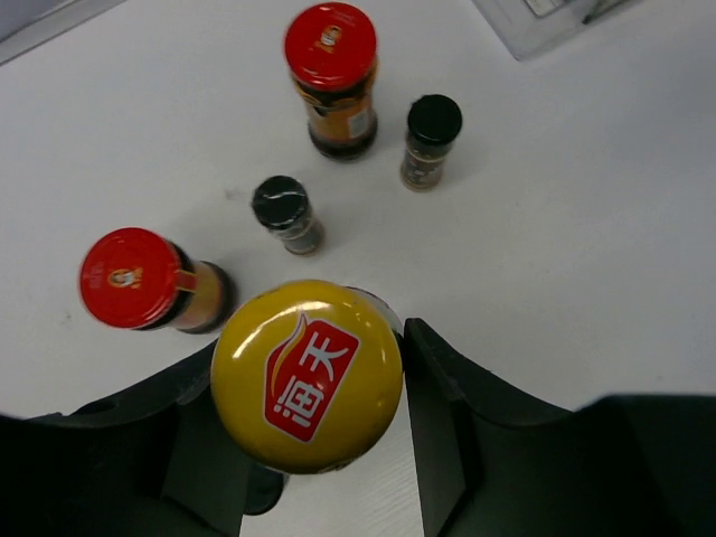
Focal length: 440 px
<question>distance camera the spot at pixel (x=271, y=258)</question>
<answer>Close to 41.2 cm.</answer>
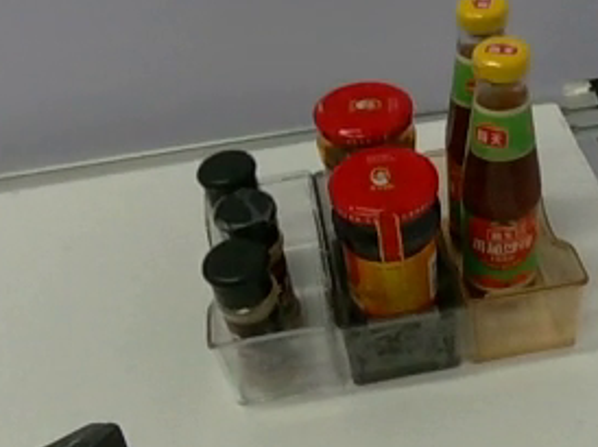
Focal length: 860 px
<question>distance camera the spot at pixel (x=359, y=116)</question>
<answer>Close to 55.5 cm.</answer>
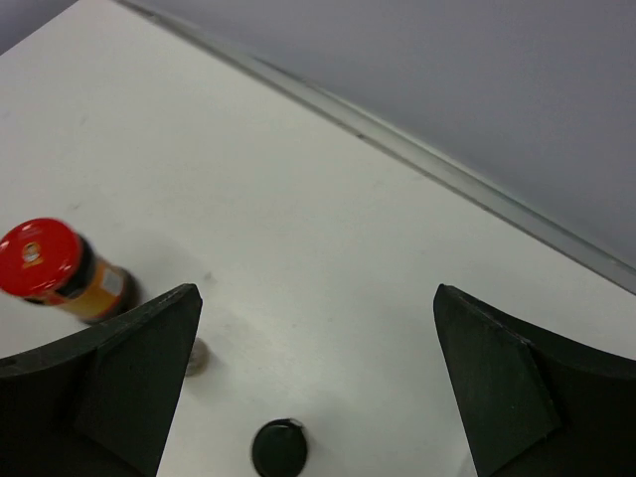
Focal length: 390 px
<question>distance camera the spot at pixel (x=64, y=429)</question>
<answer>Close to 7.2 cm.</answer>
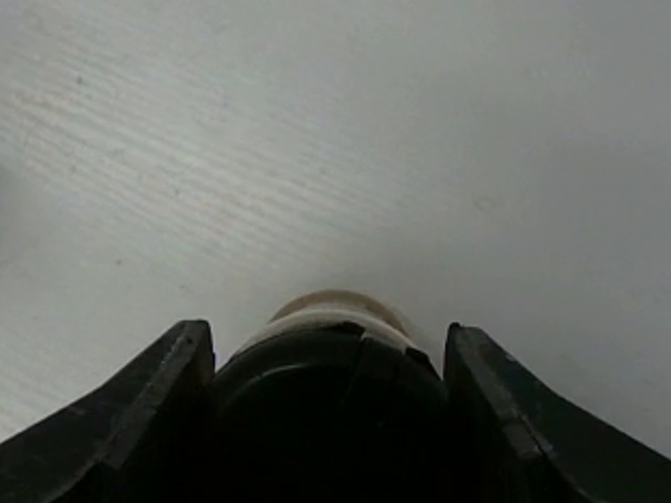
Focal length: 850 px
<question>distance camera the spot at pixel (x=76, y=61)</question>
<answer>Close to 23.5 cm.</answer>
